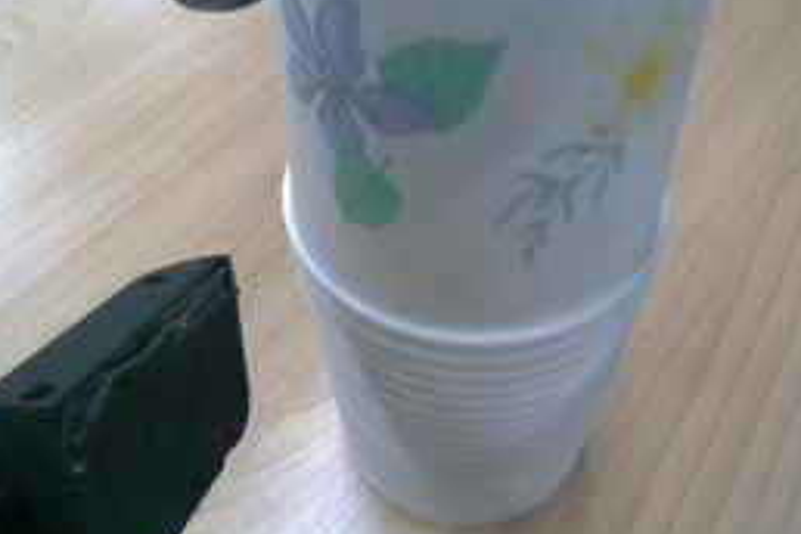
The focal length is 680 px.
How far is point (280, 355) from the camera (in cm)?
21.5
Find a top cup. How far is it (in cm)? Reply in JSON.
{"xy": [488, 45], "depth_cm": 7.1}
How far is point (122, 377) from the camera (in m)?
0.070
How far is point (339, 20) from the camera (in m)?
0.074
